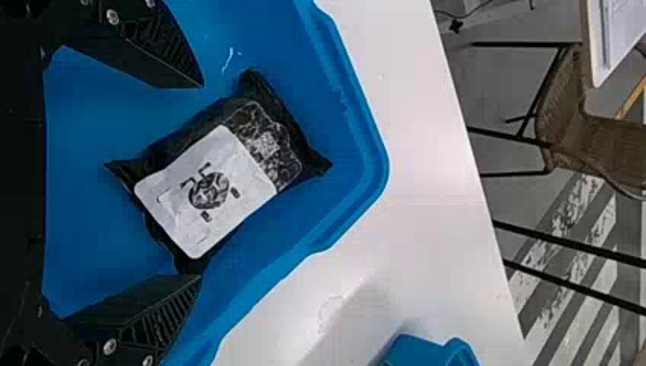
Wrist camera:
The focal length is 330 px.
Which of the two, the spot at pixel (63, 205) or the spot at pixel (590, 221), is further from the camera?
the spot at pixel (590, 221)
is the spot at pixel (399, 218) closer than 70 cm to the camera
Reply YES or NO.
YES
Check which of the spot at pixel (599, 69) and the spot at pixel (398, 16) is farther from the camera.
the spot at pixel (599, 69)
